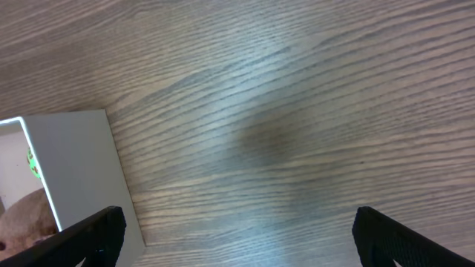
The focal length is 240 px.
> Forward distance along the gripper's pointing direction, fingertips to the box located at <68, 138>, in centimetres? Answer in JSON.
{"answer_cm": 13.0}
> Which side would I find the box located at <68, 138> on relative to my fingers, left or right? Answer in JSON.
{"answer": "left"}
